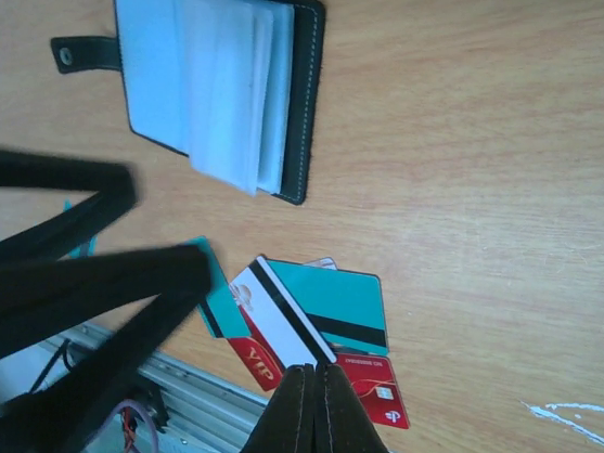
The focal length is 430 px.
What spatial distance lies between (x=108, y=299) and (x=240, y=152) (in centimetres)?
14.8

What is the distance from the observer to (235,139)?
0.234 m

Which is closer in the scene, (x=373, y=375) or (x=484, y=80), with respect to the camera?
(x=484, y=80)

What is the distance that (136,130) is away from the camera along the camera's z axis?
0.996 ft

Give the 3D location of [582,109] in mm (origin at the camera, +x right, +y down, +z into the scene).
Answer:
(101, -42, 150)

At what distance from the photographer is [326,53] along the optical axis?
0.202m

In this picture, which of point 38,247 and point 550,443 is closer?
point 38,247

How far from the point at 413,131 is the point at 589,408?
151 millimetres

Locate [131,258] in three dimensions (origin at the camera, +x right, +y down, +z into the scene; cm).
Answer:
(-4.2, 0.8, 10.6)

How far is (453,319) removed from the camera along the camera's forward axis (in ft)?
0.705

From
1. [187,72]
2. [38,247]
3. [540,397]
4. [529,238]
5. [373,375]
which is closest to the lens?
[38,247]

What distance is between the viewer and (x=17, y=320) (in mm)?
82

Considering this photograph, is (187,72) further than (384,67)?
Yes

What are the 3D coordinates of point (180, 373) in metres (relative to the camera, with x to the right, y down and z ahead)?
(-0.125, 0.152, 0.438)

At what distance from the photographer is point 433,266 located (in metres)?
0.211

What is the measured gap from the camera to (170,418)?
0.488 metres

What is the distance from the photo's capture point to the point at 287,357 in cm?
30.9

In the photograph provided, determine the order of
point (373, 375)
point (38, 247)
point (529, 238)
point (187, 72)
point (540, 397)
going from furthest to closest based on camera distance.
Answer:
point (373, 375), point (187, 72), point (540, 397), point (529, 238), point (38, 247)

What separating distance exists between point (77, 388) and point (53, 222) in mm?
70

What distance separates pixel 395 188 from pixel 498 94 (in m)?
0.062

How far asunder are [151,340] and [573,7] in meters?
0.172

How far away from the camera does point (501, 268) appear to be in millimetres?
190
